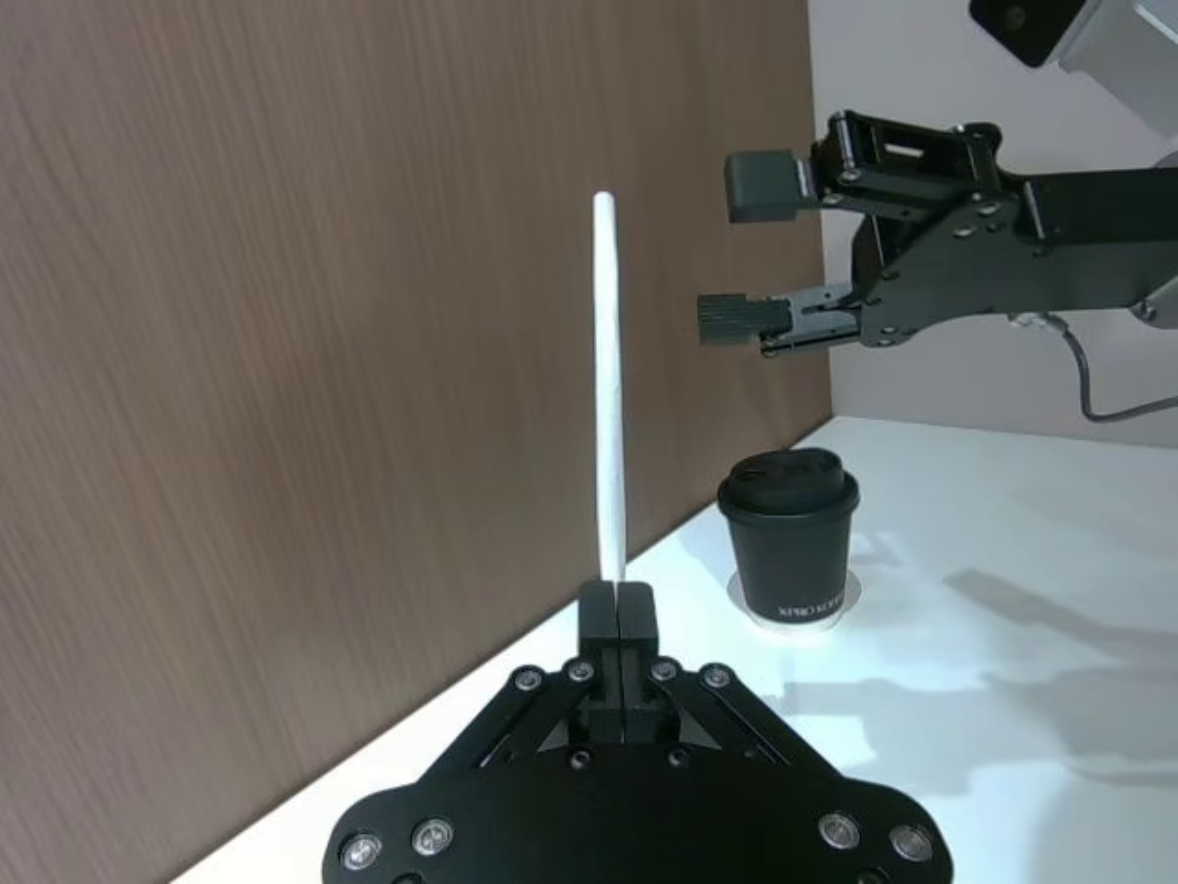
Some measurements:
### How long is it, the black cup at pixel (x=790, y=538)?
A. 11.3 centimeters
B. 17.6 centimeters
A.

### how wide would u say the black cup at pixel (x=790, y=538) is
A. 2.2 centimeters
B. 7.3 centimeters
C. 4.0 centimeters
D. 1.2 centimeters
B.

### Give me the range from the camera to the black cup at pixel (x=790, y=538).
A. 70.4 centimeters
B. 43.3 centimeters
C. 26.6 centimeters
B.

